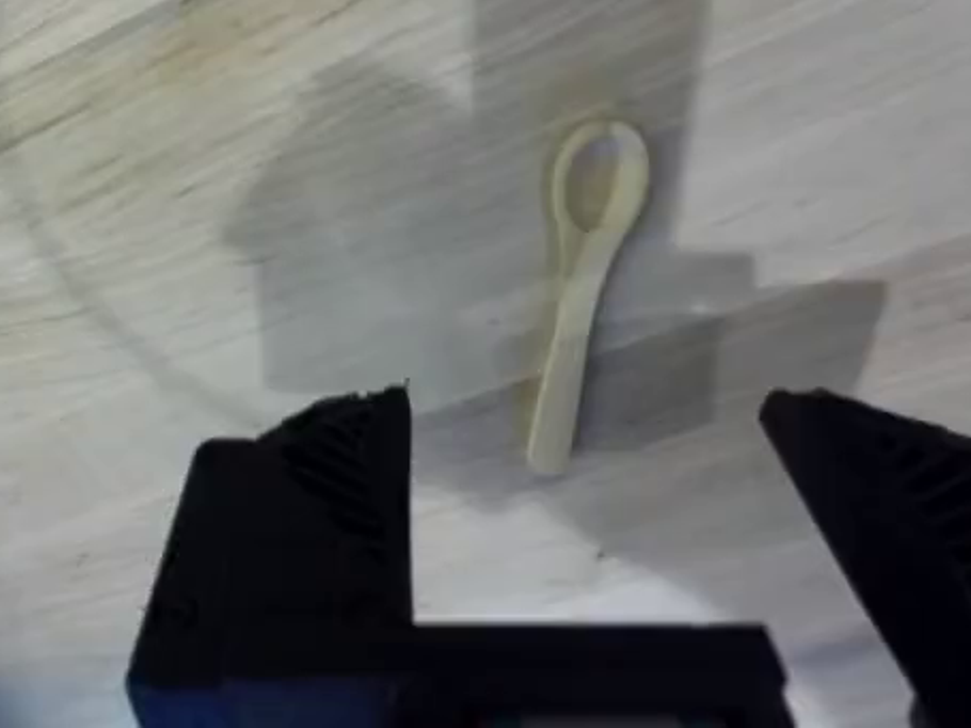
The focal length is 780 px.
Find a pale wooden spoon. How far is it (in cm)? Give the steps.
Position in the image: (592, 235)
Opposite edges: (529, 460), (614, 120)
Apparent span = sqrt((614 - 529)**2 + (460 - 120)**2) = 350 px
True span ~ 10.8 cm
Distance = focal length * true span / apparent span = 780 * 10.8 / 350 = 24.1 cm
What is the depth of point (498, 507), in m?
0.265
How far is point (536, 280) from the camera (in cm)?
22.9
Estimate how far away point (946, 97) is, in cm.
20.1
